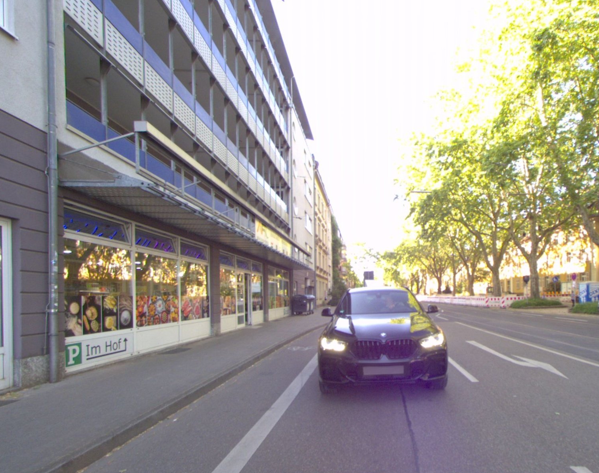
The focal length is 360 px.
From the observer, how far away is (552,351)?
8.08 meters

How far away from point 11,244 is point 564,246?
54521 millimetres

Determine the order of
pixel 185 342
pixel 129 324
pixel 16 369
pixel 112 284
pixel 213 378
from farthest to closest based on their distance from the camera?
1. pixel 112 284
2. pixel 185 342
3. pixel 129 324
4. pixel 213 378
5. pixel 16 369

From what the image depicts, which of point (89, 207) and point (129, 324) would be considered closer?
point (89, 207)

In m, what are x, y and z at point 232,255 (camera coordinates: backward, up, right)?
(-14.61, -0.81, -2.29)

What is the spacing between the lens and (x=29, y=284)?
20.9 ft

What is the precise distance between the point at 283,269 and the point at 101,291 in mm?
9068

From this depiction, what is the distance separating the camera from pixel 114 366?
8.02 meters

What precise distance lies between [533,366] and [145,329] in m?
8.89

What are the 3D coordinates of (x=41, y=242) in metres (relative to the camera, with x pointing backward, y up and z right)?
(-6.58, -0.19, -3.74)

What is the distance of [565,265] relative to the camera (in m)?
42.7

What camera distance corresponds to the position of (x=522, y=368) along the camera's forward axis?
648 centimetres

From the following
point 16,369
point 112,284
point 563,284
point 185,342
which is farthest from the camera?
point 563,284

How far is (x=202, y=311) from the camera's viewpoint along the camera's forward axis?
12094 millimetres

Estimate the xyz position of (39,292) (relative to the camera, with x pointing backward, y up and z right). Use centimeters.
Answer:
(-648, -93, -380)

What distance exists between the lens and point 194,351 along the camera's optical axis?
10.4m

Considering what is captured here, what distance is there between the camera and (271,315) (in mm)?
19944

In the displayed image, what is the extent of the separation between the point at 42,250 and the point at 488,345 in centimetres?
1027

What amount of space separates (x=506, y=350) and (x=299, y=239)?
68.7 feet

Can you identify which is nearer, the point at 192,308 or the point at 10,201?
the point at 10,201

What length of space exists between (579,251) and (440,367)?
48.2m

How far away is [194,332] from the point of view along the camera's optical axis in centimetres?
1140

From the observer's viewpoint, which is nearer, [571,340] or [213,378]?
[213,378]
